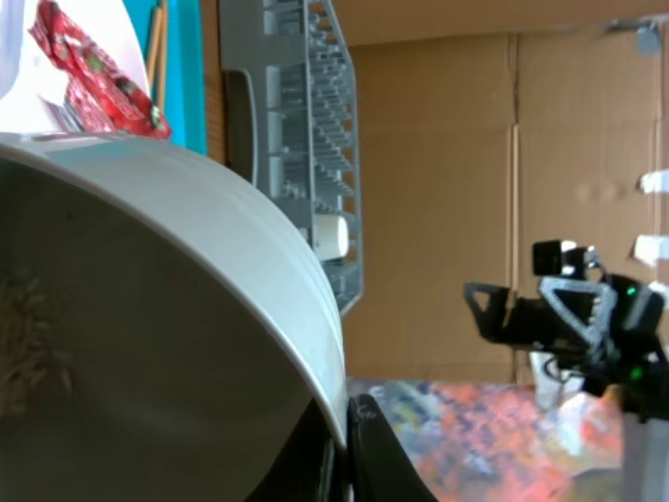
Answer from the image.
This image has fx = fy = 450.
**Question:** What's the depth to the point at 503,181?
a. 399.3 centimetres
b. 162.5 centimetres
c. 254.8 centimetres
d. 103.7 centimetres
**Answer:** d.

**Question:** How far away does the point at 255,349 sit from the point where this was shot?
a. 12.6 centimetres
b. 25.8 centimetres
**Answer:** a.

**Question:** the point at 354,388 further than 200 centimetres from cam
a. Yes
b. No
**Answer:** b.

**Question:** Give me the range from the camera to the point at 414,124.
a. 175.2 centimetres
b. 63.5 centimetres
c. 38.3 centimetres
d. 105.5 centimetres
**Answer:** d.

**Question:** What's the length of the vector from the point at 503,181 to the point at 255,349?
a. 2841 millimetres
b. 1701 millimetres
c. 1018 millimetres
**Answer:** c.

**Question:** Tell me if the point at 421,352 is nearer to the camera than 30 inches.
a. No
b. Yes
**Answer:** a.

